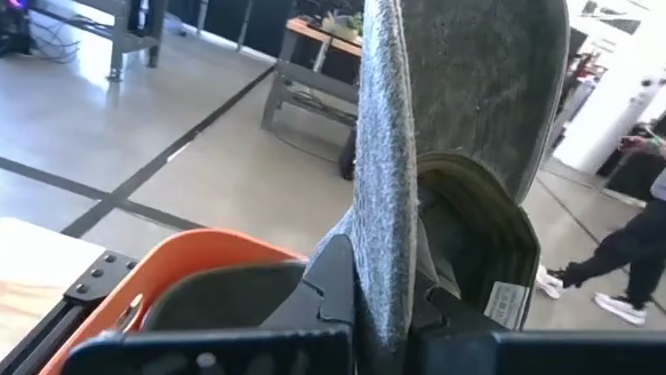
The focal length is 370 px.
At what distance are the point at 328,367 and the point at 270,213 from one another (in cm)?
226.0

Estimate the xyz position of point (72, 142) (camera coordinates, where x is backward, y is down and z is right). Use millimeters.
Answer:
(-2171, -269, -1555)

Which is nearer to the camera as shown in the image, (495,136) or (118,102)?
(495,136)

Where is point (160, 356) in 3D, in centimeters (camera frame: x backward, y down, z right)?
(-3.5, 1.6, -1.7)

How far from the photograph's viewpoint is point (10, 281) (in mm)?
328

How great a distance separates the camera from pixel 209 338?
3.5cm

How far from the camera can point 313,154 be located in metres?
3.174

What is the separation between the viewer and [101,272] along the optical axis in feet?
1.223

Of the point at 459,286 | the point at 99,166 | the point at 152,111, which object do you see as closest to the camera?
the point at 459,286

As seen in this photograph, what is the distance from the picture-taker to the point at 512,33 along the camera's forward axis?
6.62 inches

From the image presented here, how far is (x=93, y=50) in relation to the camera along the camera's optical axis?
3.391 metres

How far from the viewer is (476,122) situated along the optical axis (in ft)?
0.575

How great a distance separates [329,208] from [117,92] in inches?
77.11

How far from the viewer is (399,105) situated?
0.073 metres

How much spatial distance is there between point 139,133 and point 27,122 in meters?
0.605

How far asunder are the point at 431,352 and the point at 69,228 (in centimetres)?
199.0

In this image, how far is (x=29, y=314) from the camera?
0.310 m

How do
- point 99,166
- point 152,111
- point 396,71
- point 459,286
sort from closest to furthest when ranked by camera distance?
point 396,71
point 459,286
point 99,166
point 152,111

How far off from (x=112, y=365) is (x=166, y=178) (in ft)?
7.770

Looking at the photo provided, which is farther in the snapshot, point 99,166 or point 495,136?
point 99,166

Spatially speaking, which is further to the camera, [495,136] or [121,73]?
[121,73]

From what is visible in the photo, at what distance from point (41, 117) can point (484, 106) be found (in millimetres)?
2844

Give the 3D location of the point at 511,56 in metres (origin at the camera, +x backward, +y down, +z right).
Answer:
(-0.171, -0.060, 0.082)
